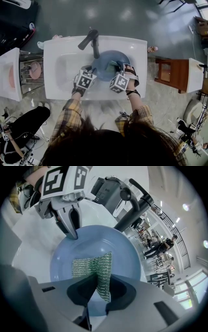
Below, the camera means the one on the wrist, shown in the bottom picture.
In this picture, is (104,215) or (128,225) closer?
(128,225)

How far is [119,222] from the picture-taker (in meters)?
0.156

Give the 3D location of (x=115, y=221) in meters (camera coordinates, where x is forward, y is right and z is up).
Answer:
(0.255, 0.075, 0.166)

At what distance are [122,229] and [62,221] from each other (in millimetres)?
178

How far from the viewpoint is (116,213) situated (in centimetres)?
108.7

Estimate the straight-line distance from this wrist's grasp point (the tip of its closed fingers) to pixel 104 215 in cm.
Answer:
28.9

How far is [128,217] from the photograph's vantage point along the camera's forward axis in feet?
0.426

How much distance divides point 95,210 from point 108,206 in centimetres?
88.6

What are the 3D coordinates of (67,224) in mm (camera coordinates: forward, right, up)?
(93, -83, 60)

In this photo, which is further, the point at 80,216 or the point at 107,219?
the point at 107,219

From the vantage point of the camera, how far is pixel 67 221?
0.290 ft

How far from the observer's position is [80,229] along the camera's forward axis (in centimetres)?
13.2

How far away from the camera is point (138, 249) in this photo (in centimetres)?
173.4

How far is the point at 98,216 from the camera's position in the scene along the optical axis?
0.234 metres

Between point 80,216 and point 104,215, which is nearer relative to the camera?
point 80,216

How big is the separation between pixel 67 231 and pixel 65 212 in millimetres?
47

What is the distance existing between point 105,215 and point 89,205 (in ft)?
0.446

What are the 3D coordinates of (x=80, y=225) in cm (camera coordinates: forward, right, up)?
(14.7, -7.5, 8.4)

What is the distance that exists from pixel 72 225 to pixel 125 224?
164 mm

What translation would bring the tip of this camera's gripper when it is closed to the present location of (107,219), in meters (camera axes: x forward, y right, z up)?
(0.136, 0.030, 0.224)

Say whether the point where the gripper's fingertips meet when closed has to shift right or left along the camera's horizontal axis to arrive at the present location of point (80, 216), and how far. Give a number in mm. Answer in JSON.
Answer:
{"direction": "left", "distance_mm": 65}

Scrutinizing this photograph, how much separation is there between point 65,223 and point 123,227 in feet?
0.577

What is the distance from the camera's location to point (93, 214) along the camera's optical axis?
0.752 feet

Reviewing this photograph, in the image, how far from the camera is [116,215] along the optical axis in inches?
45.60
